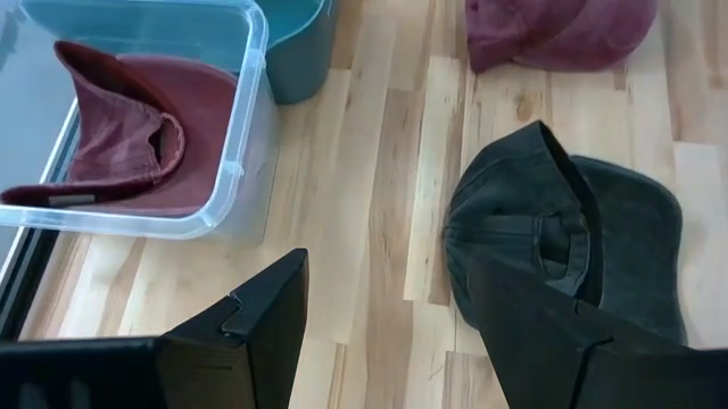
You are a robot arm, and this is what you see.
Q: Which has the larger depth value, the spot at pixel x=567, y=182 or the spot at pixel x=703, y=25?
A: the spot at pixel x=703, y=25
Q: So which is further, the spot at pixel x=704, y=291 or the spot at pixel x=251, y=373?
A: the spot at pixel x=704, y=291
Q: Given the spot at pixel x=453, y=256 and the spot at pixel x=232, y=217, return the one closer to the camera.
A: the spot at pixel x=232, y=217
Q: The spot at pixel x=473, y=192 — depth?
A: 0.361 m
